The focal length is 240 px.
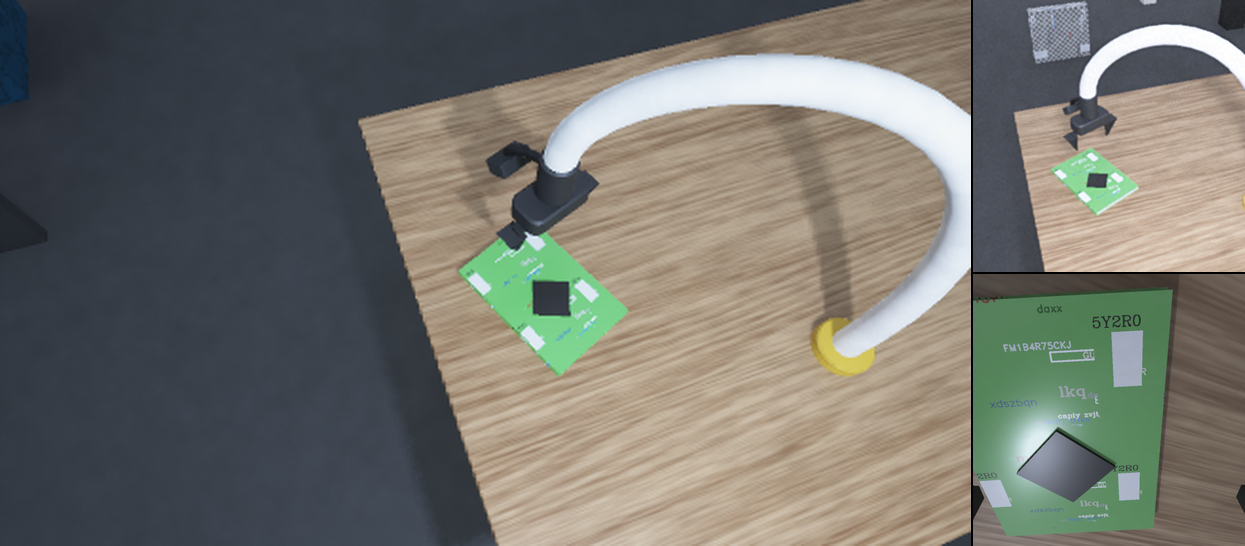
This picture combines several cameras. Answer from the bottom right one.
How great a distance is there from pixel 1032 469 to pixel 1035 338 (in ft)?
0.358

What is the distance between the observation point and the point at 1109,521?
248 mm

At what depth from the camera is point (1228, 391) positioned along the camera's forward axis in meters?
0.183

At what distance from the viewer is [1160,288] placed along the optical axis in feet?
0.471

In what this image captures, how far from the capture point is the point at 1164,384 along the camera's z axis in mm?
165

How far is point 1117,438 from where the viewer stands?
189mm

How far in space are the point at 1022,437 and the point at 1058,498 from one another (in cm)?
7.5

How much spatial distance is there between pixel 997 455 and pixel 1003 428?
0.030 meters

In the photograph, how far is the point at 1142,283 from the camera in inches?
5.62

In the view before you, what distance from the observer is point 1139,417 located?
7.04 inches

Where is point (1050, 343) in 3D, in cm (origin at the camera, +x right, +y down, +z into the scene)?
(-3.5, -4.0, 14.8)

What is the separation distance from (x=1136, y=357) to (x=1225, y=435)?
0.111 metres

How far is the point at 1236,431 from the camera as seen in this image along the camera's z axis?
0.204 m

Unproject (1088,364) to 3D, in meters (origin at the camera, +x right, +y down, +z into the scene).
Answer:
(-0.013, -0.029, 0.155)

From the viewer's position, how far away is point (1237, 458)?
0.222 meters

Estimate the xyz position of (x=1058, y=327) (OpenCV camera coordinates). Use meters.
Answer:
(-0.030, -0.048, 0.143)

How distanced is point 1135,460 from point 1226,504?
0.132m
